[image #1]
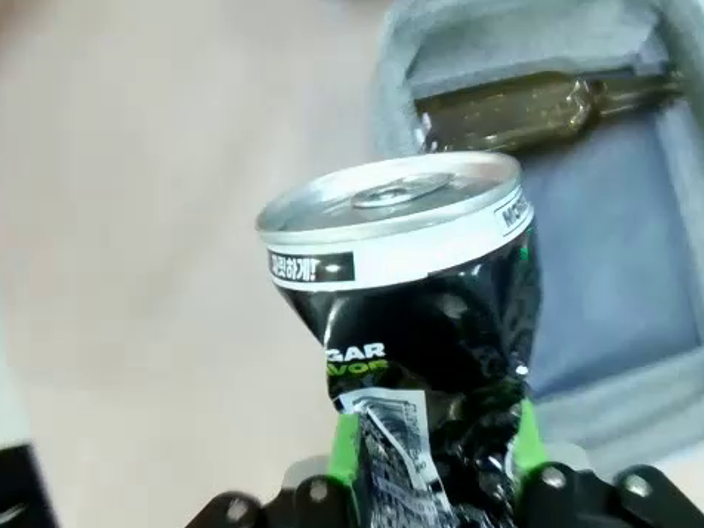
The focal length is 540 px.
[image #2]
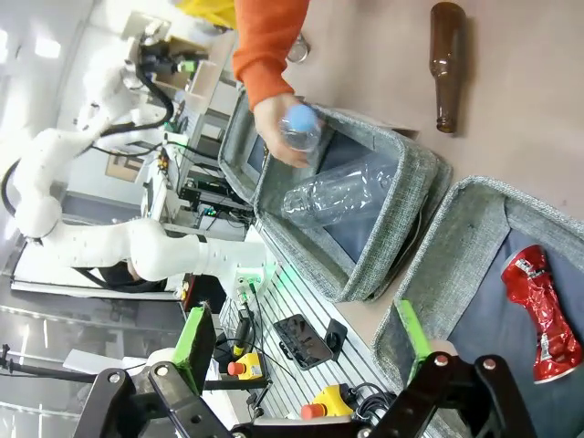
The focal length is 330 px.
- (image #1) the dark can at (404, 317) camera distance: 0.106 meters
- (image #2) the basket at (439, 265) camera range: 0.331 meters
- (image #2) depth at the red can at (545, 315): 0.219 meters
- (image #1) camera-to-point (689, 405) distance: 0.281 meters
